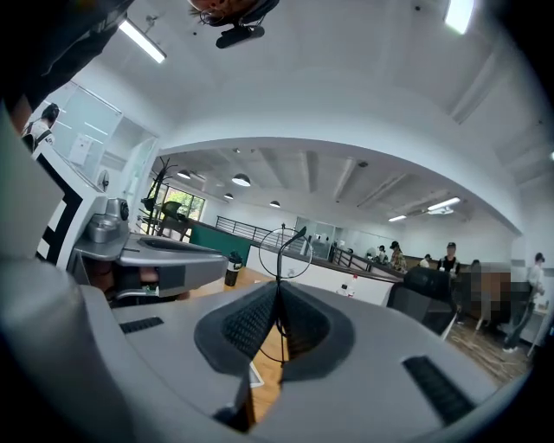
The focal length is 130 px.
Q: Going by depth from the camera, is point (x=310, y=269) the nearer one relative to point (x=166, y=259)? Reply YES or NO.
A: NO
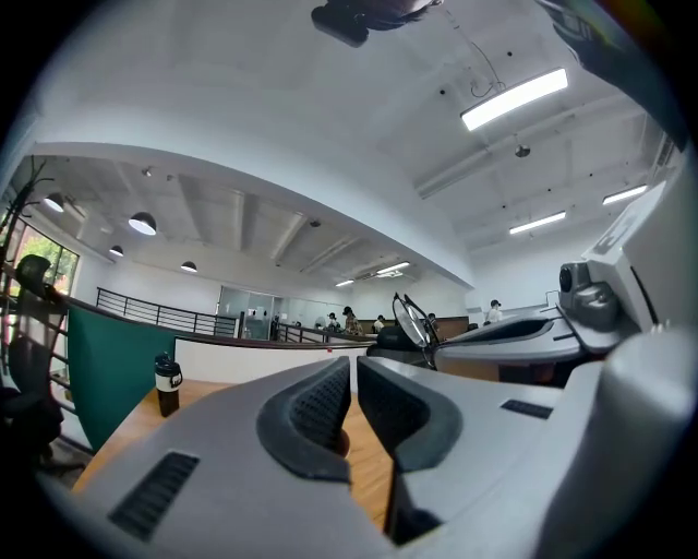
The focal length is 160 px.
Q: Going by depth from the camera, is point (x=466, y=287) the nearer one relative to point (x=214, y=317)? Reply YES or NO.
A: YES
